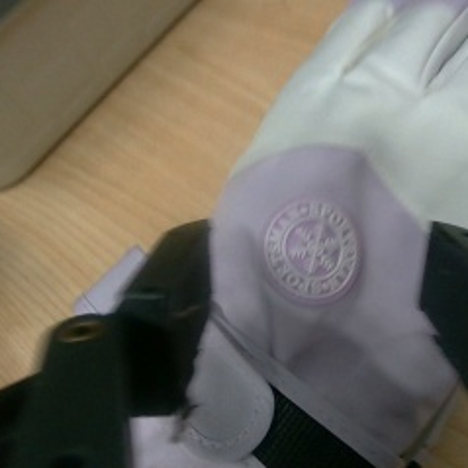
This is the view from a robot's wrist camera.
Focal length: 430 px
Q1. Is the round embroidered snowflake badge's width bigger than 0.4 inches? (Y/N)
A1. Y

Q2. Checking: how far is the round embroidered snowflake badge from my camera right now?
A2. about 4.6 inches

